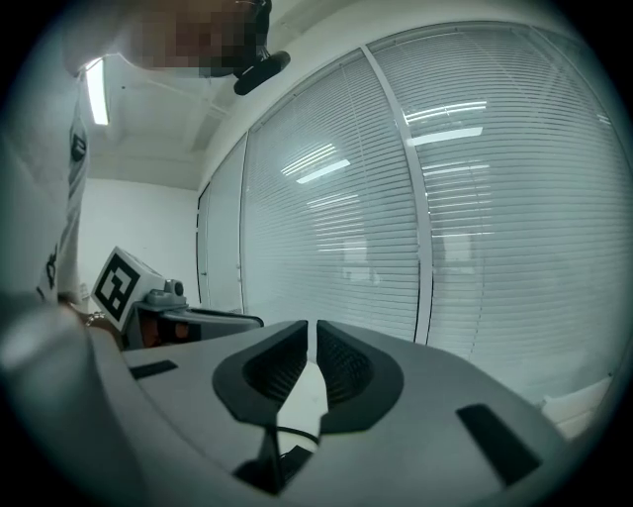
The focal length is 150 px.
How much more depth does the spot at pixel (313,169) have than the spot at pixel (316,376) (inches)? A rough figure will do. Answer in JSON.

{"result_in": 5}

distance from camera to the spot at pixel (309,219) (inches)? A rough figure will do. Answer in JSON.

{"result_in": 25}

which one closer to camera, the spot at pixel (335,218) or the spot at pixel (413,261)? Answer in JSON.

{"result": "spot at pixel (413,261)"}

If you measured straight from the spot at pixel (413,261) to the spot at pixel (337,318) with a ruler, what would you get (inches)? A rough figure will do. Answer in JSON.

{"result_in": 14}

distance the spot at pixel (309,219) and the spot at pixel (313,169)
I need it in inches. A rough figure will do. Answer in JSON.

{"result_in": 9}

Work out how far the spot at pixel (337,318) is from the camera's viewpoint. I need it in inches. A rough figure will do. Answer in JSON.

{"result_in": 22}

